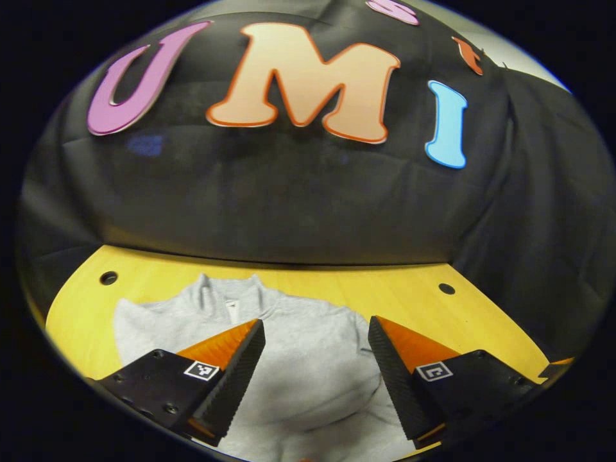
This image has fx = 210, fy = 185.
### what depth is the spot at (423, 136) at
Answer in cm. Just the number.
34.8

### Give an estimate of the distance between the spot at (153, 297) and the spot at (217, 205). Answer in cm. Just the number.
24.2

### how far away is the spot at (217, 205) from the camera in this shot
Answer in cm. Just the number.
33.5

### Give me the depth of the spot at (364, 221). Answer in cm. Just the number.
39.8

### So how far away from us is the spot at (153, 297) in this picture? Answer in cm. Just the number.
29.0

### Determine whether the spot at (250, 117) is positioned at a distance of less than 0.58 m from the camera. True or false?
True

